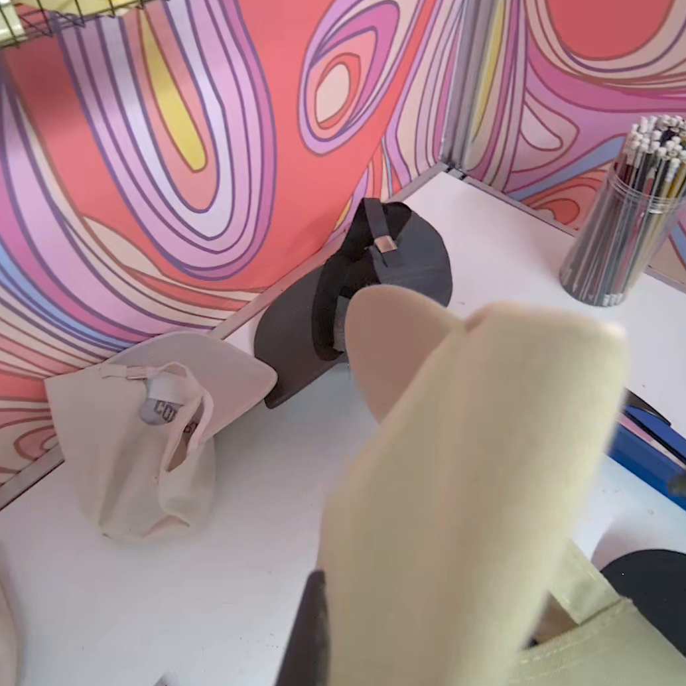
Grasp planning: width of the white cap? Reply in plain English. Somewhere near 18.7 centimetres.
